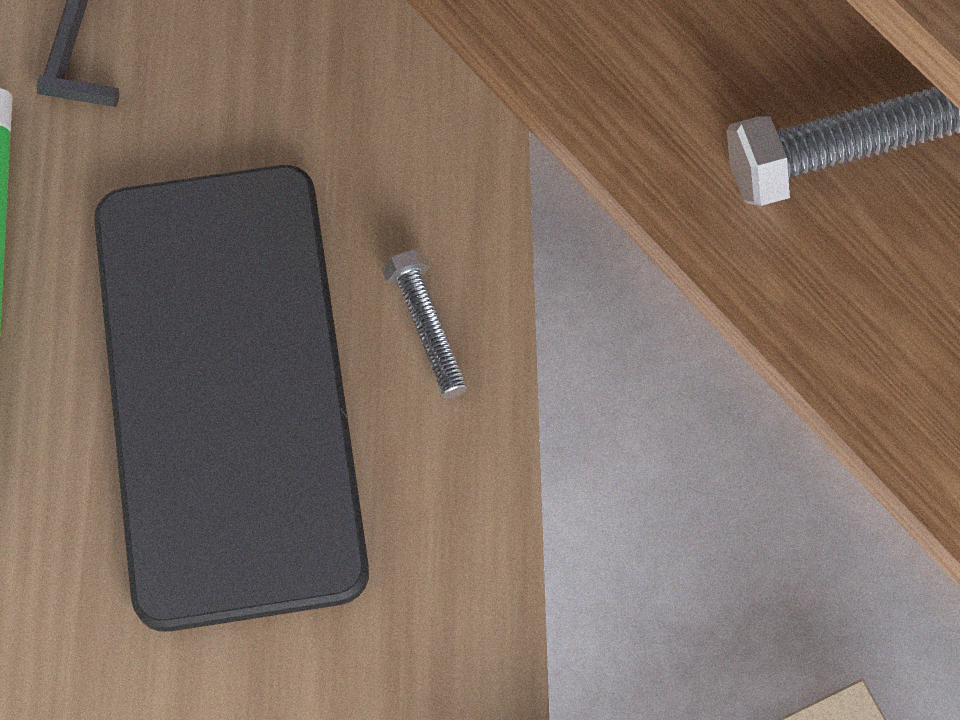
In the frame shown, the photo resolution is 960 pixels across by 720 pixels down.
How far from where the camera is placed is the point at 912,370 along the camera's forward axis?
0.619 metres

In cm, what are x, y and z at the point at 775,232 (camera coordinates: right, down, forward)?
(9.0, -3.9, 63.7)

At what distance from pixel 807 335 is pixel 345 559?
15.2 cm

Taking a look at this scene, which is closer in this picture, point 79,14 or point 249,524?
point 249,524

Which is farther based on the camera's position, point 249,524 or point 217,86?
point 217,86

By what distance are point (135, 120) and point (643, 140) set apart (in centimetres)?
16.2

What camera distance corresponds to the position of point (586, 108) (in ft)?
2.146

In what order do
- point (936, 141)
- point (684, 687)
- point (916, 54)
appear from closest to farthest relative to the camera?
point (916, 54) → point (684, 687) → point (936, 141)

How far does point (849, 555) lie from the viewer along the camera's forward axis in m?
0.613

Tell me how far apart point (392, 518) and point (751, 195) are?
14.4 cm

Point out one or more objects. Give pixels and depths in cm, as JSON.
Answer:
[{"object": "phone", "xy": [228, 400], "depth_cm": 62.5}]

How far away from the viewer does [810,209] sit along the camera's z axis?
2.099ft

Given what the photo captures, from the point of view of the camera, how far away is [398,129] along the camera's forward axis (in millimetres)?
668

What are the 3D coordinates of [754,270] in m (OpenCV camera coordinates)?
(0.083, -0.027, 0.632)

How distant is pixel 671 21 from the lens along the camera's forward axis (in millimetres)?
666

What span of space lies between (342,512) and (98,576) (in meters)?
0.074

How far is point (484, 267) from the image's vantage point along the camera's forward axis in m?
0.649

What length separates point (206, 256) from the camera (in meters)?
0.643
